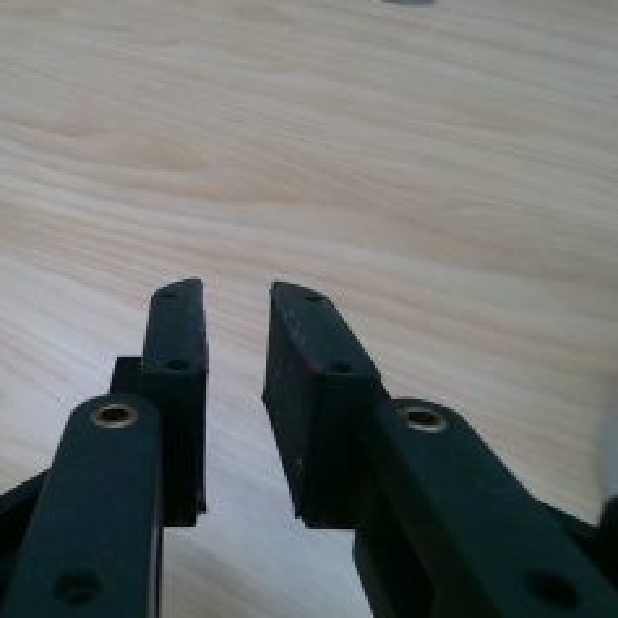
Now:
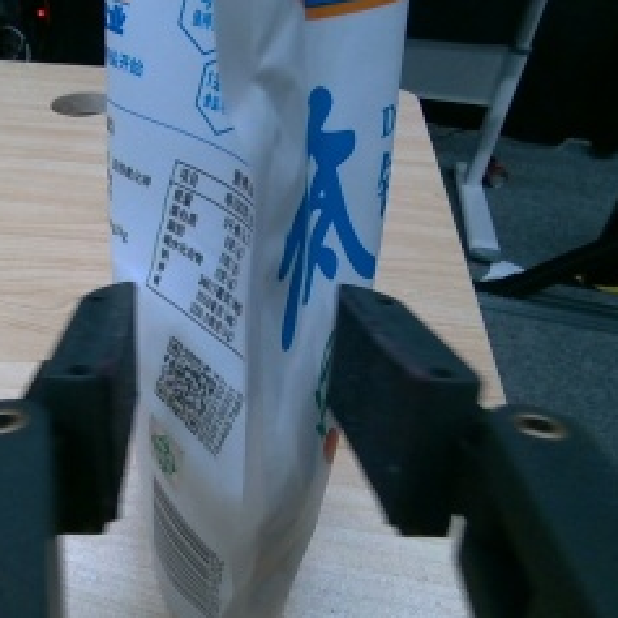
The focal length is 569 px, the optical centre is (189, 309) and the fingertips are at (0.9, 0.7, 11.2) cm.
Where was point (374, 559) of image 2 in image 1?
out of view
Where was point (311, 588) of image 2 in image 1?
out of view
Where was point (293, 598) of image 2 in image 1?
out of view
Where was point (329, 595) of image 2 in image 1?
out of view
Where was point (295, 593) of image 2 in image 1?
out of view
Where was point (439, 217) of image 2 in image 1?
out of view
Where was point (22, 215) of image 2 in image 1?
[372, 101]
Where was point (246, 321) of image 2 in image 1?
out of view
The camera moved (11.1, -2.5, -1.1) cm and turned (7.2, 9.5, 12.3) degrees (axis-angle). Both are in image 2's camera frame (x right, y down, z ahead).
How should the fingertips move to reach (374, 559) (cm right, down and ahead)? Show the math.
Same point in image 1: out of view, so can't triangulate
Depth ≈ 16.2 cm
Right of the camera = (x − centre x) × depth ÷ focal length = (374 − 189) × 16.2 ÷ 569 = 5.3 cm
Down from the camera = (y − centre y) × depth ÷ focal length = (559 − 309) × 16.2 ÷ 569 = 7.1 cm
From the fingertips = (right, down, depth) − fingertips = (5.3, 7.1, 16.2) − (0.9, 0.7, 11.2) = (4.4, 6.4, 5.0) cm
Between the fingers? no
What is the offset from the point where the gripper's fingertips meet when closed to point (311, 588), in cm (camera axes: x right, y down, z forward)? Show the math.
Same point in image 1: out of view, so can't triangulate
Depth ≈ 15.6 cm
Right of the camera = (x − centre x) × depth ÷ focal length = (311 − 189) × 15.6 ÷ 569 = 3.3 cm
Down from the camera = (y − centre y) × depth ÷ focal length = (588 − 309) × 15.6 ÷ 569 = 7.6 cm
From the fingertips = (right, down, depth) − fingertips = (3.3, 7.6, 15.6) − (0.9, 0.7, 11.2) = (2.4, 6.9, 4.4) cm
Between the fingers? no
